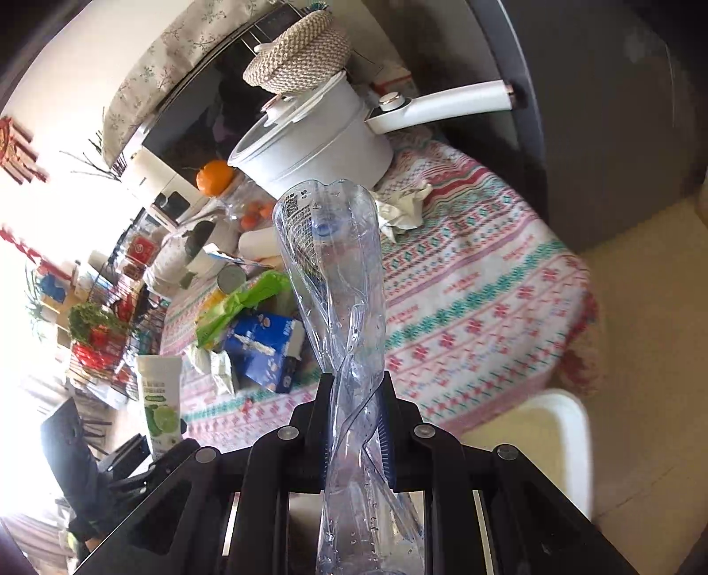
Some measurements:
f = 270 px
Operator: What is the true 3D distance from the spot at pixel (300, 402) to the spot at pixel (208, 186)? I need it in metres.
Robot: Estimated: 0.434 m.
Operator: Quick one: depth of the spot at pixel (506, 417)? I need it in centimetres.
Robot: Close to 21.8 cm.
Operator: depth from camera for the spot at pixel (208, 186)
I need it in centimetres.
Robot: Approximately 43.6 cm.
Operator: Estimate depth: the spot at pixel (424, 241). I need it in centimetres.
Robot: About 30.4 cm from the camera.
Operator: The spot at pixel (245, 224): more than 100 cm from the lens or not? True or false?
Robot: False
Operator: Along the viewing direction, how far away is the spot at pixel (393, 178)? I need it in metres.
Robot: I'd say 0.378 m.
